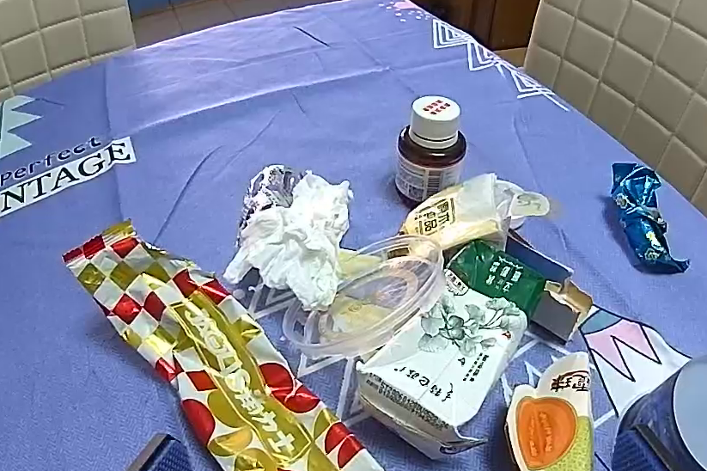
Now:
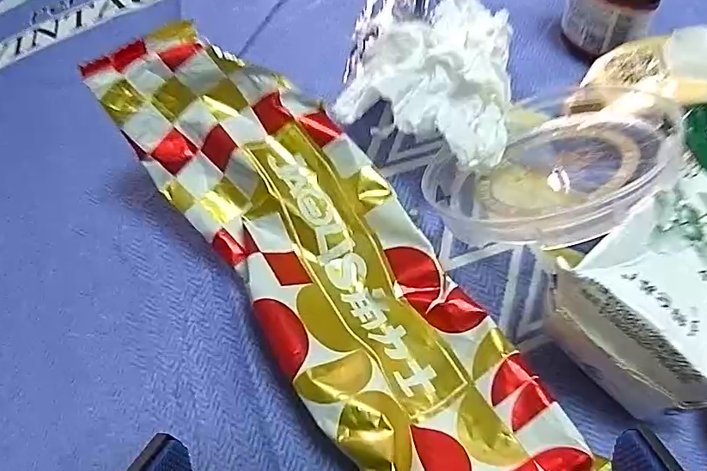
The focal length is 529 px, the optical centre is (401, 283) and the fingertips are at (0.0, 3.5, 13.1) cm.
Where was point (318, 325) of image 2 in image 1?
[220, 413]
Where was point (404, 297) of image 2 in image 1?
[271, 394]
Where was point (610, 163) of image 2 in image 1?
[399, 295]
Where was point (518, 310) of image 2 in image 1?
[350, 396]
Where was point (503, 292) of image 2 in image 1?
[341, 386]
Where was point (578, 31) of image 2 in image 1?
[404, 186]
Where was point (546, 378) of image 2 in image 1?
[363, 435]
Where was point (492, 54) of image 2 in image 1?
[325, 227]
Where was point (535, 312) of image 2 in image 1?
[360, 396]
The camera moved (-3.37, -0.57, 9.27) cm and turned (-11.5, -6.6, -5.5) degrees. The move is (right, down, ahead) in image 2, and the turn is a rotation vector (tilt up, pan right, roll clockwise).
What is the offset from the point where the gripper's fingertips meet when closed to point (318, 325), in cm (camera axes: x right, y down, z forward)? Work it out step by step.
Match in image 1: (220, 413)
Lens distortion: too large to triangulate
Depth ~ 13.2 cm
Right of the camera = (x - centre x) * depth / focal length = (318 - 401) * 13.2 / 529 = -2.1 cm
Down from the camera = (y - centre y) * depth / focal length = (325 - 283) * 13.2 / 529 = 1.0 cm
From the fingertips = (right, down, depth) - fingertips = (-2.1, 1.0, 13.2) - (0.0, 3.5, 13.1) = (-2.1, -2.5, 0.1) cm
Would the fingertips close on that exact spot? no
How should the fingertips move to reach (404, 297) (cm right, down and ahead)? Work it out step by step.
Match in image 1: (271, 394)
Lens distortion: too large to triangulate
Depth ~ 13.8 cm
Right of the camera = (x - centre x) * depth / focal length = (404 - 401) * 13.8 / 529 = 0.1 cm
Down from the camera = (y - centre y) * depth / focal length = (297 - 283) * 13.8 / 529 = 0.4 cm
From the fingertips = (right, down, depth) - fingertips = (0.1, 0.4, 13.8) - (0.0, 3.5, 13.1) = (0.1, -3.1, 0.7) cm
Would the fingertips close on that exact spot? no
